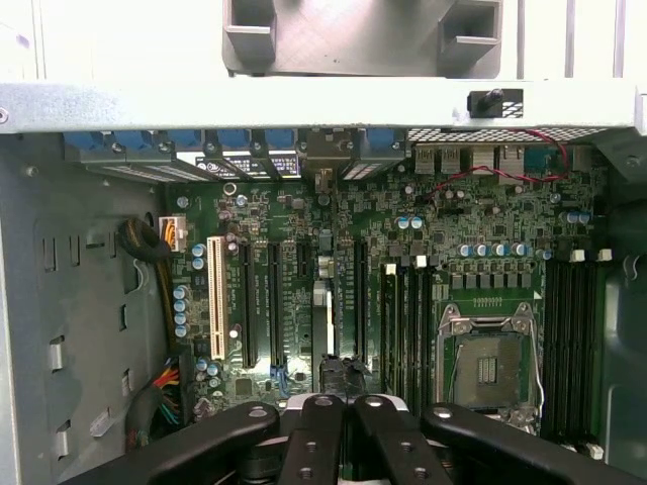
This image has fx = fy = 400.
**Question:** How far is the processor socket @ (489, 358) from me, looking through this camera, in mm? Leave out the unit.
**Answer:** 297

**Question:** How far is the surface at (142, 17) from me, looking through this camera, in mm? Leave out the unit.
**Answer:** 295

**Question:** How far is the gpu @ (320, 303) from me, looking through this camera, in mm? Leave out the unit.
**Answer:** 222

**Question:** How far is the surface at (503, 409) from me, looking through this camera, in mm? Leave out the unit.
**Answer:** 300

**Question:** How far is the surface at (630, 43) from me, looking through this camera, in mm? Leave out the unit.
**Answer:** 305

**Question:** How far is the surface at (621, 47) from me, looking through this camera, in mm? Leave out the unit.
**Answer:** 305

